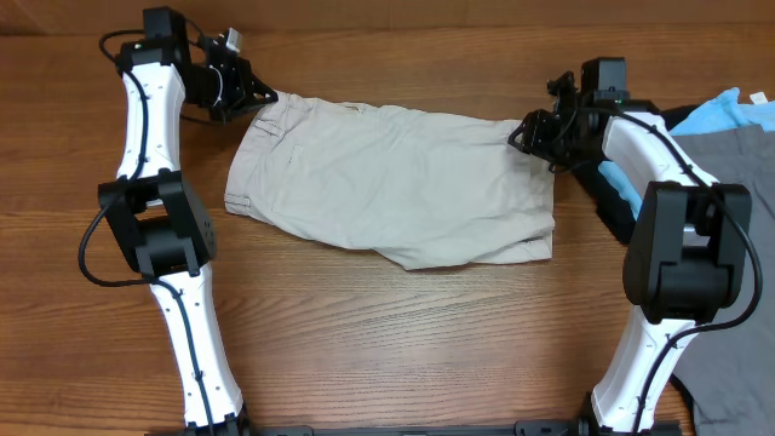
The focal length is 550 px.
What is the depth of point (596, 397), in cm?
68.8
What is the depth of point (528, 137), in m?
0.88
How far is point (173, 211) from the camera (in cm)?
60.8
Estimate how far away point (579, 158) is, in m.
0.89
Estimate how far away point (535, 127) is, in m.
0.85
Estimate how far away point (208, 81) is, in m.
0.82
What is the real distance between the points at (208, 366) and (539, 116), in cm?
59.4
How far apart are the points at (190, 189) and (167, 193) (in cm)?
2.8
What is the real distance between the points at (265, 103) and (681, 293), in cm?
66.8
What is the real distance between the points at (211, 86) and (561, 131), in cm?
52.8
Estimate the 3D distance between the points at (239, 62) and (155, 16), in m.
0.13
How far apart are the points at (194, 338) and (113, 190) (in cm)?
19.4
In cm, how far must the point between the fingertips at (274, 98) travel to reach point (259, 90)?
3.2
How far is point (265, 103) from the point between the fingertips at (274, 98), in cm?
3.5
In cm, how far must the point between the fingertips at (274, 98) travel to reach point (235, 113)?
8.7
